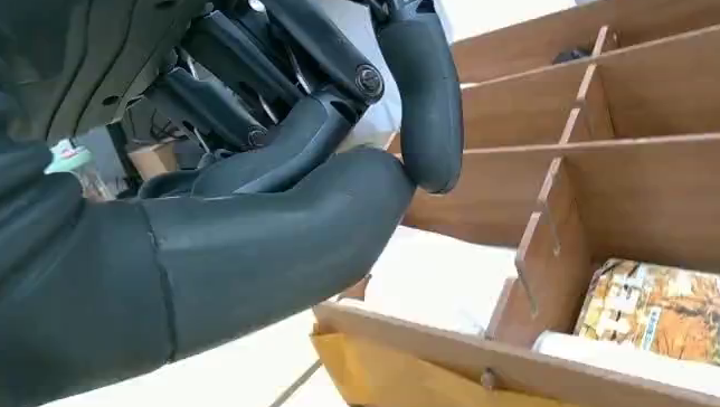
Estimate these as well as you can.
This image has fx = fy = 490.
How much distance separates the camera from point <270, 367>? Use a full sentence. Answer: The range from the camera to point <270, 367> is 0.32 metres.
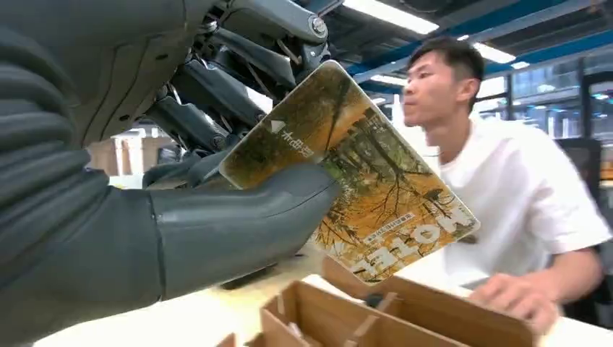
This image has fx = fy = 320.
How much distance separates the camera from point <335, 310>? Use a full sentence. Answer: The range from the camera to point <335, 310> is 0.27 metres.
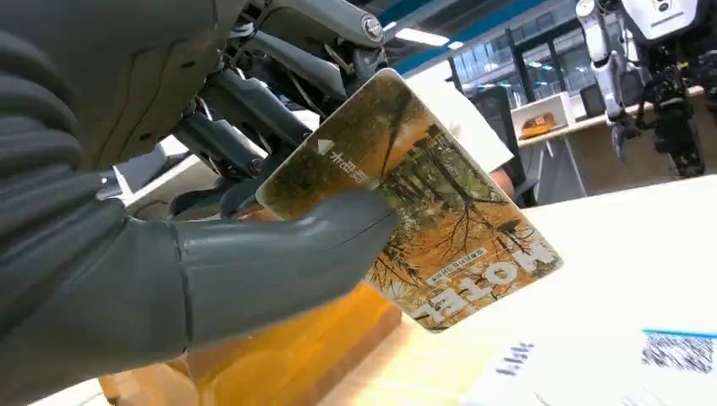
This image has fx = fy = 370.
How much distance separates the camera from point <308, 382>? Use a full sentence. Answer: The range from the camera to point <308, 382> is 0.22 metres.
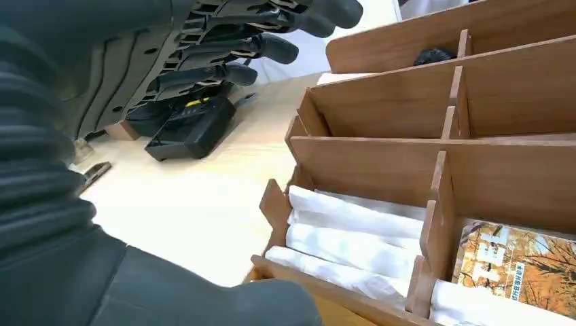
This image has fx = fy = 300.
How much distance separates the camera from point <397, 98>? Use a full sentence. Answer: The range from the camera to point <397, 98> is 0.19 metres.
